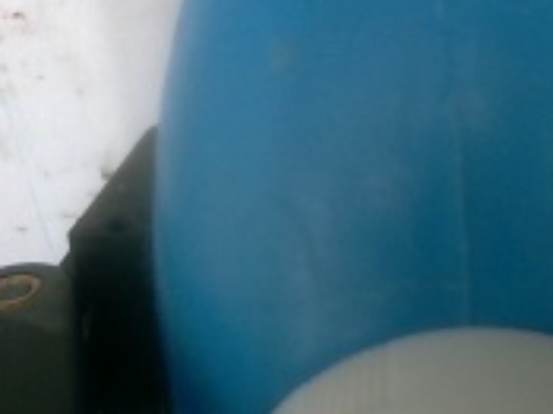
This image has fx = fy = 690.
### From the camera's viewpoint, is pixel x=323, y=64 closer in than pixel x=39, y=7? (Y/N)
Y

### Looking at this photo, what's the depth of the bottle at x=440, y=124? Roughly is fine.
around 65 millimetres

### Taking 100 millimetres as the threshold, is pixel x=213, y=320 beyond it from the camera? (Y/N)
N

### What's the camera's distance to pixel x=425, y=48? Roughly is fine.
around 66 millimetres

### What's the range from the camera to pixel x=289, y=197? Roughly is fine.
around 67 millimetres

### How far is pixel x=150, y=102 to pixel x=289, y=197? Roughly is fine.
around 245 millimetres

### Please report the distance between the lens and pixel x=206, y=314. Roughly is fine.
around 72 millimetres

